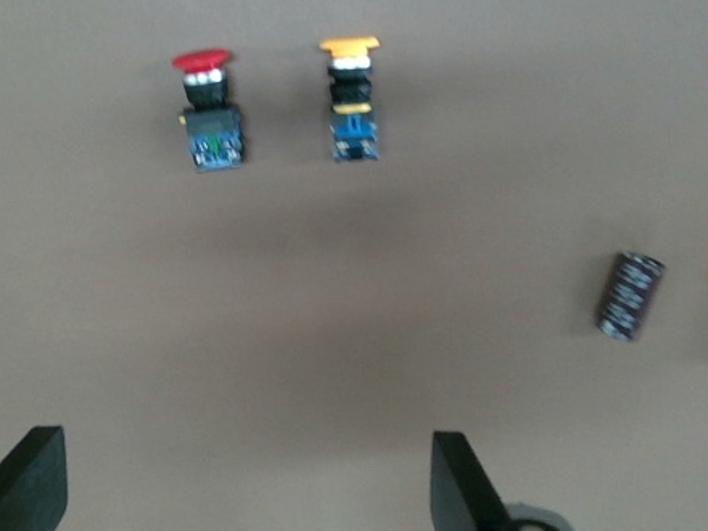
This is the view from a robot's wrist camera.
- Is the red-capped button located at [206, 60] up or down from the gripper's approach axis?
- up
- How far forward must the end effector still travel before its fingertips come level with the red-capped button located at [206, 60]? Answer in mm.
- 261mm
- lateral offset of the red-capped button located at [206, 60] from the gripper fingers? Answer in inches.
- left: 1.8in
